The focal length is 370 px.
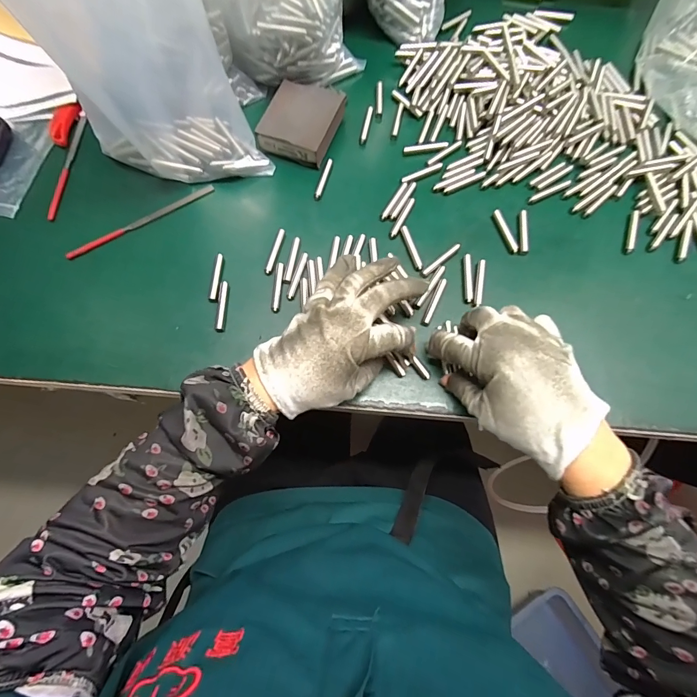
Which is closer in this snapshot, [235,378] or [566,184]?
[235,378]

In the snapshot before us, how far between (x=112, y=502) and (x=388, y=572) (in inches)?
8.20

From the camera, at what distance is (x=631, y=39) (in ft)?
1.643

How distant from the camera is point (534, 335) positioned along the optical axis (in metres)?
0.269

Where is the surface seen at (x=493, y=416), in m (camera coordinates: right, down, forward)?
(0.103, 0.049, 0.264)

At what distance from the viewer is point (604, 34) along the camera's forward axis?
51.2 cm

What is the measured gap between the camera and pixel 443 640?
22.3cm

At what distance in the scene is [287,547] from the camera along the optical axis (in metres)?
0.335

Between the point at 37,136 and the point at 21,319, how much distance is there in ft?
0.748

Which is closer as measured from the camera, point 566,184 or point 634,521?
point 634,521

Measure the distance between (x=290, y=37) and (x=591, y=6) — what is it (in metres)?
0.450

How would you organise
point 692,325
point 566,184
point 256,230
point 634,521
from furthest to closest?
point 256,230 > point 566,184 > point 692,325 > point 634,521

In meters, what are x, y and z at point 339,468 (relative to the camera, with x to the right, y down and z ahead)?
(-0.012, 0.151, 0.467)

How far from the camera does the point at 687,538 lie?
222mm

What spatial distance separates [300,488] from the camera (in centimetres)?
43.9

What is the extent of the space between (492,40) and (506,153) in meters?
0.176

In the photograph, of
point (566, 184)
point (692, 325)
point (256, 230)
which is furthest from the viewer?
point (256, 230)

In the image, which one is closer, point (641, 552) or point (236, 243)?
point (641, 552)

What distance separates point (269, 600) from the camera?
0.243m

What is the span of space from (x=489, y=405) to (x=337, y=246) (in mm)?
204

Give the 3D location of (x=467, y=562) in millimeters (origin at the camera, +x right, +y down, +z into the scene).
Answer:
(124, 223, 386)

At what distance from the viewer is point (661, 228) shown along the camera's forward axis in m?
0.366

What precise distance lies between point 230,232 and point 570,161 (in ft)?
1.262
